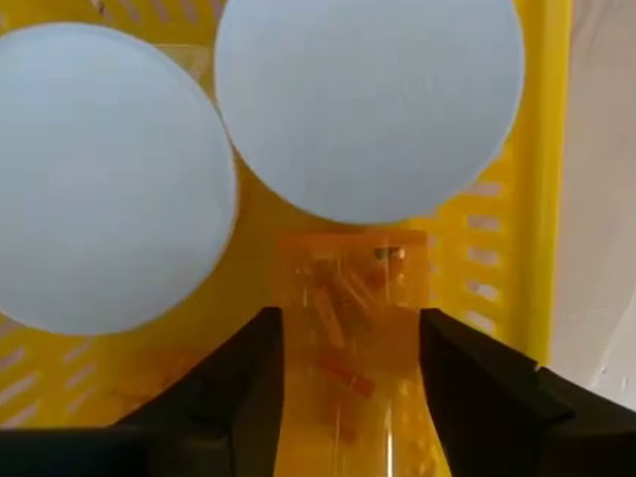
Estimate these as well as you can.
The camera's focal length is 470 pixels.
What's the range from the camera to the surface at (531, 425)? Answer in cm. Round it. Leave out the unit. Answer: 6
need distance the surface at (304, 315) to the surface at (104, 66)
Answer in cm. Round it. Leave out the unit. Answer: 6
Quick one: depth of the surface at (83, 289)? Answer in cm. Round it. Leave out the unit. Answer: 6
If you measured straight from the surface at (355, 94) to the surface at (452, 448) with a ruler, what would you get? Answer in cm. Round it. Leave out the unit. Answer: 6
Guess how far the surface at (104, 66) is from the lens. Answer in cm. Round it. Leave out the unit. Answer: 6
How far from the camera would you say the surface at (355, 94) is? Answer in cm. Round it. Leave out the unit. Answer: 6
